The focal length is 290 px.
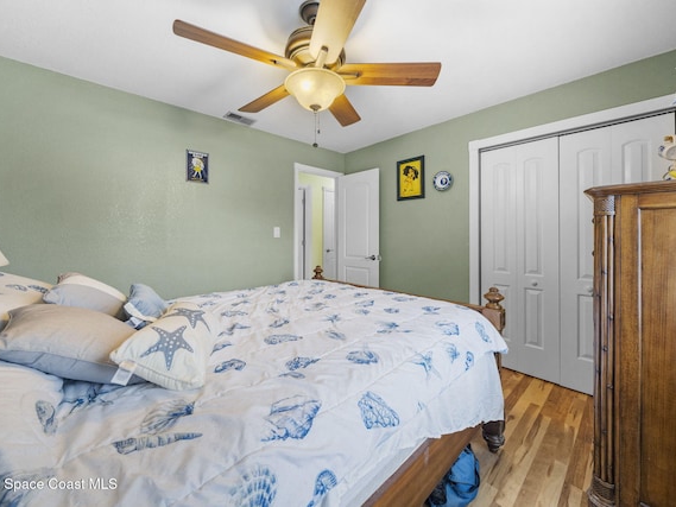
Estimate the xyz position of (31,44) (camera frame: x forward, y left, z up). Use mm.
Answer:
(1811, 1938, 1322)

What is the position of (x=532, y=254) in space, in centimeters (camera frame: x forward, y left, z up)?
(247, -165, -1)

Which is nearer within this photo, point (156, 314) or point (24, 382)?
point (24, 382)

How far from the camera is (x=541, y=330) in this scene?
8.03 feet

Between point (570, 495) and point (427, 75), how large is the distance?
2.14 metres

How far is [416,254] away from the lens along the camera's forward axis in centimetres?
323

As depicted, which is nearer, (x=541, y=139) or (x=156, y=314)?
(x=156, y=314)

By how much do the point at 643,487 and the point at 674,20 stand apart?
7.67 feet

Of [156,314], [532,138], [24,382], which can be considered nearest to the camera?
[24,382]

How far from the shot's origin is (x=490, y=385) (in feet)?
4.70

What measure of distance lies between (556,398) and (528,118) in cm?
224

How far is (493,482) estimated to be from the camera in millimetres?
1408

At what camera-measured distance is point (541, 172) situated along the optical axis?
2.41 meters

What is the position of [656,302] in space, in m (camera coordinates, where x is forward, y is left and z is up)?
(1.01, -1.10, -0.17)

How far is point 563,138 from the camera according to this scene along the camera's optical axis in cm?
230

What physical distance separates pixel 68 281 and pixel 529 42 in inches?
109

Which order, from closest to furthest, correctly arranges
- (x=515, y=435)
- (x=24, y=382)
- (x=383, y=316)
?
(x=24, y=382)
(x=383, y=316)
(x=515, y=435)

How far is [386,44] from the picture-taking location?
1777 millimetres

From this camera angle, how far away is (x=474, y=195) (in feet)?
9.05

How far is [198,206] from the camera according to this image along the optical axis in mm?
2765

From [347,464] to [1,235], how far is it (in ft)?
8.82

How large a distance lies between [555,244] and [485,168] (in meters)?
0.89

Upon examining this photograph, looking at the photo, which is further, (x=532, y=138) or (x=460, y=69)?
(x=532, y=138)
